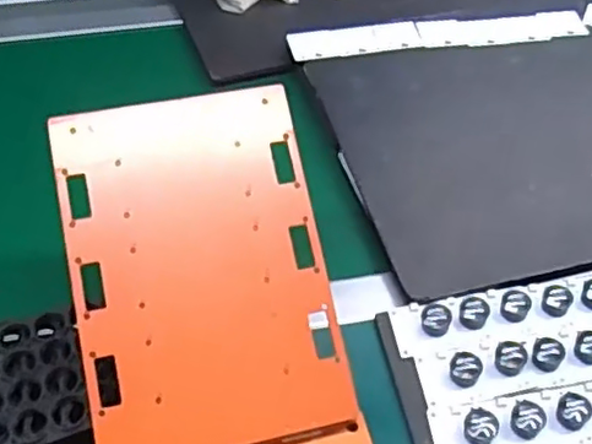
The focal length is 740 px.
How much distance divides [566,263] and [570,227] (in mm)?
39

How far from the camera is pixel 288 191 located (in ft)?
1.640

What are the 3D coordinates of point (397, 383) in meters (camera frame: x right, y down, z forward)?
(0.074, 0.116, 0.530)

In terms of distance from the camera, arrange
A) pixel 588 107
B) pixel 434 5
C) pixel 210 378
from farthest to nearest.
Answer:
pixel 434 5, pixel 588 107, pixel 210 378

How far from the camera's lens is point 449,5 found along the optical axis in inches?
32.80

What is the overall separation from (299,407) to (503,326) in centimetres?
18.2

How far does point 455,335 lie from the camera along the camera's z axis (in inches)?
21.70

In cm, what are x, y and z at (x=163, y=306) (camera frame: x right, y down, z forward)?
(-8.3, 5.3, 47.2)

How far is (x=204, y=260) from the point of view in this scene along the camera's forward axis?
48.2cm

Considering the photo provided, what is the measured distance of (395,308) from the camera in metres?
0.567

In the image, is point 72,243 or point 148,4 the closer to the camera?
point 72,243

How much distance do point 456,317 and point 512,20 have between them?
40.4 cm

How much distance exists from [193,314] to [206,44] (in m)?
0.423

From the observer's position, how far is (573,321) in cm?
55.6

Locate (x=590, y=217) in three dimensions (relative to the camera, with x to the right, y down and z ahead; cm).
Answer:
(25.0, -0.4, 61.9)

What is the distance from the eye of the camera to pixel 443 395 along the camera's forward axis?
1.702ft

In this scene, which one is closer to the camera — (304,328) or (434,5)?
(304,328)

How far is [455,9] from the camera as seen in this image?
82.6 cm

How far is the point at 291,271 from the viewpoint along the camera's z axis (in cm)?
48.6

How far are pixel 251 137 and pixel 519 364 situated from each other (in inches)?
9.84

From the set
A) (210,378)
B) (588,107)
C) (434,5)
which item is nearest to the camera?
(210,378)

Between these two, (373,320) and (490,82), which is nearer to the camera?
(373,320)

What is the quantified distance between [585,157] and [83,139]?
44.7 centimetres
